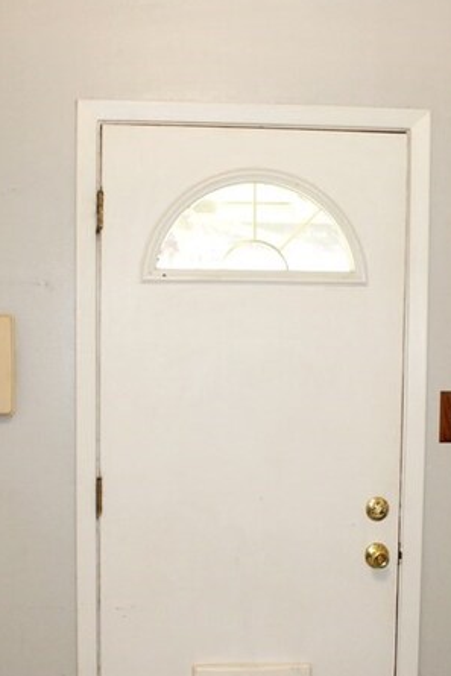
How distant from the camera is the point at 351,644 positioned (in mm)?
2581

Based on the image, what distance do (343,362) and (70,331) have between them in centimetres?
73

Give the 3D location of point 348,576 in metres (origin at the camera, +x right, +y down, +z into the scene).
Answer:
(0.34, 0.66, 2.58)

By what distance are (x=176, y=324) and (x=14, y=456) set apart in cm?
56

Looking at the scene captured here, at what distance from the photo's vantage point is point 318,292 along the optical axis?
259 centimetres

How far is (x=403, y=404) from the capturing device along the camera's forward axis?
260 cm

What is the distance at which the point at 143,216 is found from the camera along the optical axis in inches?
102

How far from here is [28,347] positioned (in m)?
2.57

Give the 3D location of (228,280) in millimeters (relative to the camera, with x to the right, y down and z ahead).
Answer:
(9, -148, 2574)

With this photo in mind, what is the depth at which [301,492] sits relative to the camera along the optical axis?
2.58 meters

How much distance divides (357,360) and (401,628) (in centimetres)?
75

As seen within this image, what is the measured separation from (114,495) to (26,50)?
1.18 meters

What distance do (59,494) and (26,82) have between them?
1075 mm

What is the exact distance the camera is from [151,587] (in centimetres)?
256

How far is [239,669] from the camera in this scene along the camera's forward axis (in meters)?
2.55

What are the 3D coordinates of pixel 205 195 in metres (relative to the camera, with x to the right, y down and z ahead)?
(-0.05, -0.37, 2.60)

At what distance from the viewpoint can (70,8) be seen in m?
2.60

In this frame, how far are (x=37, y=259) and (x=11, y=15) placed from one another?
0.62 meters
